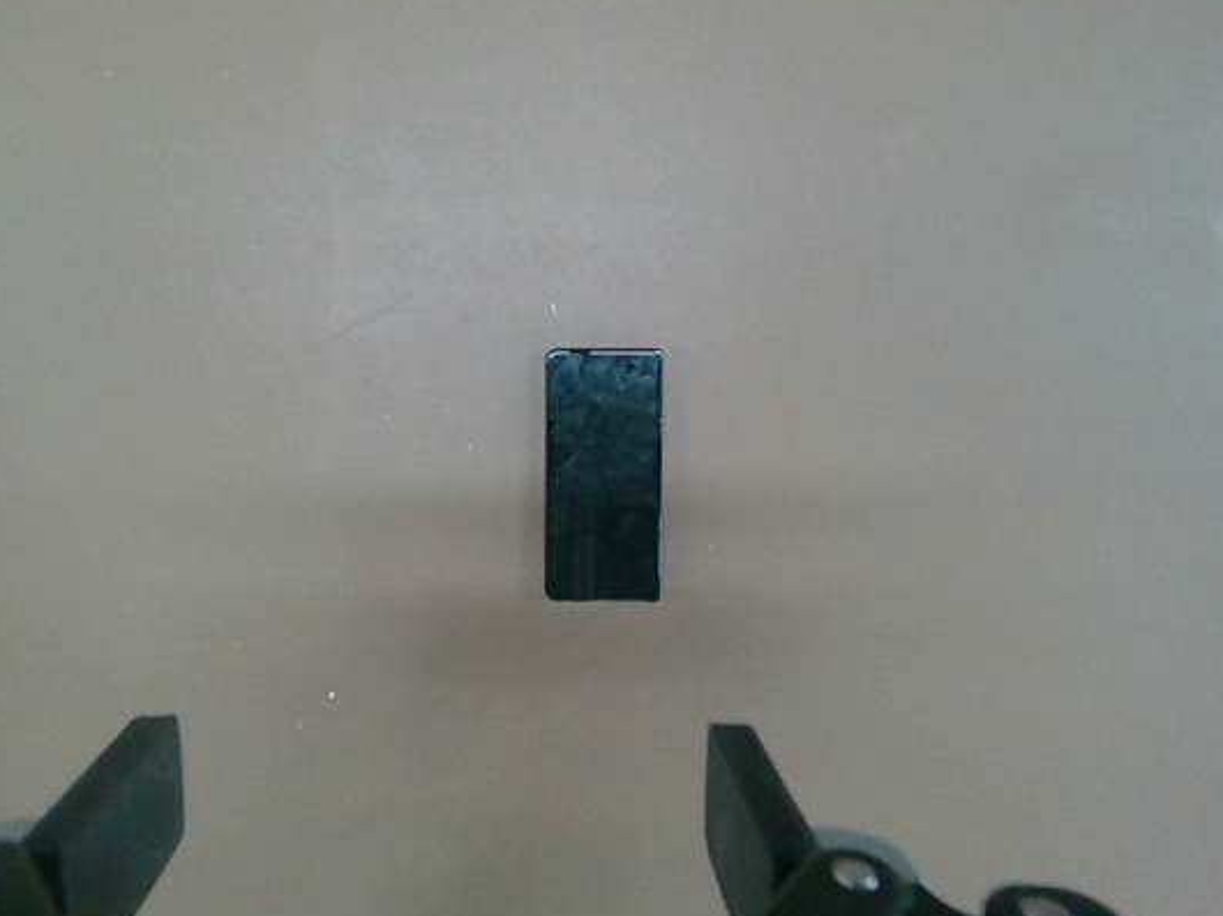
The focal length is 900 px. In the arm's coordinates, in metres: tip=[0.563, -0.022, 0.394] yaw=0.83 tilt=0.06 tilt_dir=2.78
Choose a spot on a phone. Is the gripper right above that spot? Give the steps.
Phone: at (605, 393)
Spot straight below the gripper: (503, 478)
Offset right in the picture ≈ 0.063 m
Offset up in the picture ≈ 0.052 m
Picture right, in the arm's axes = (cos(yaw), sin(yaw)) = (cos(0.83), sin(0.83)) = (0.675, 0.738)
Picture up, in the arm's axes = (-sin(yaw), cos(yaw)) = (-0.738, 0.675)
Move = offset right · picture right + offset up · picture up = 0.063 · (0.675, 0.738) + 0.052 · (-0.738, 0.675) = (0.004, 0.082) m
Goal = tip + move = (0.563, -0.022) + (0.004, 0.082) = (0.567, 0.060) m
Length of the move = √(0.004² + 0.082²) = 0.082 m
Lined up (within 0.02 m)? 0.082 ≥ 0.02, so no
